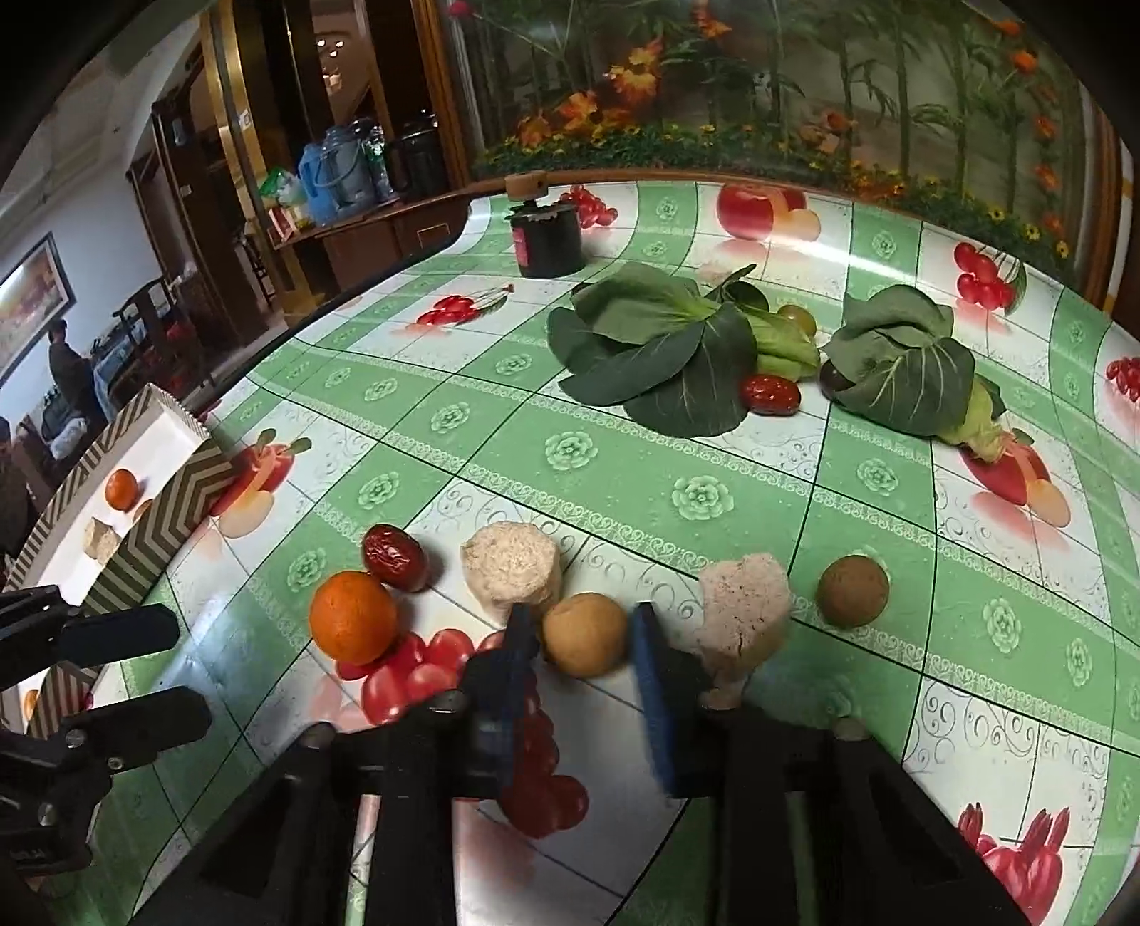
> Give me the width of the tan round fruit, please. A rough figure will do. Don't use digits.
Two centimetres
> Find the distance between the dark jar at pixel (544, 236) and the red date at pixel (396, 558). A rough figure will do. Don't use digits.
Twenty-eight centimetres
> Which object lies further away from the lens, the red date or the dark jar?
The dark jar
